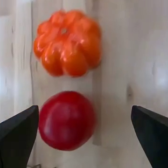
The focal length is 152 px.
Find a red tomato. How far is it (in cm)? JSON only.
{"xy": [66, 119], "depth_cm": 15.8}
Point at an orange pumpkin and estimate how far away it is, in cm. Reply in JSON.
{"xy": [67, 43], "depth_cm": 15.4}
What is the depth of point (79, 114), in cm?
16.1
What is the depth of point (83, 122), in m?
0.161
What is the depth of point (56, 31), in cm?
15.9
